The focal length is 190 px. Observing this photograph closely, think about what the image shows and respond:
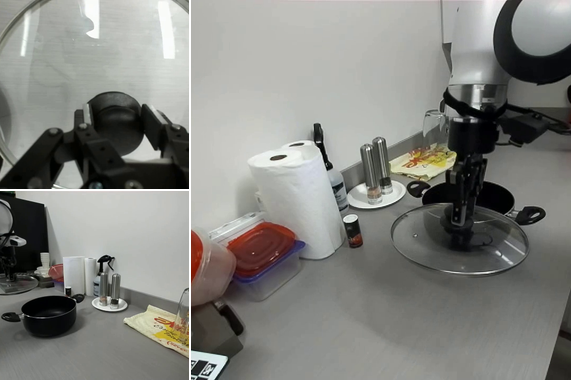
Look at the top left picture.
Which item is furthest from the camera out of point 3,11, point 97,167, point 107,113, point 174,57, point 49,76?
point 174,57

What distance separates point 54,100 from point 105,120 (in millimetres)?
240

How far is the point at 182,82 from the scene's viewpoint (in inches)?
17.07

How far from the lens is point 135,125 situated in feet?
0.52

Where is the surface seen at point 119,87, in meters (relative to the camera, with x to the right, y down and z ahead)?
(0.050, -0.015, 0.405)

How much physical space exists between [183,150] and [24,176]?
77mm

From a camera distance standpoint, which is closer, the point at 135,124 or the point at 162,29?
the point at 135,124

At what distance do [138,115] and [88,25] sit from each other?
0.781ft

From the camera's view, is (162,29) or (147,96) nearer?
(162,29)

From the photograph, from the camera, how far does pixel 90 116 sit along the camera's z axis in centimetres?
14.3

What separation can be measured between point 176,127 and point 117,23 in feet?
0.90

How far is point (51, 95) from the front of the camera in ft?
1.23

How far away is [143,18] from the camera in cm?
36.6

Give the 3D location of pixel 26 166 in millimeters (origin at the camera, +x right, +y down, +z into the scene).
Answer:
(-32, 34, 88)

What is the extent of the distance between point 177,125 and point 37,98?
28.9cm

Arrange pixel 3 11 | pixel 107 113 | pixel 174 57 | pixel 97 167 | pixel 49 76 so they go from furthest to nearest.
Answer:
1. pixel 174 57
2. pixel 49 76
3. pixel 3 11
4. pixel 107 113
5. pixel 97 167

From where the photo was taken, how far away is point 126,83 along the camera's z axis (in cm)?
40.6

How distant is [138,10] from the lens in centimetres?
35.8

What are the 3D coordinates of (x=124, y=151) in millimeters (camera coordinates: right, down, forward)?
(25, 48, 164)

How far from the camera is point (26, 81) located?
13.84 inches

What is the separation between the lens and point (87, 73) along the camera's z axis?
0.38 m

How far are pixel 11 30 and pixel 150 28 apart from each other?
27.7cm
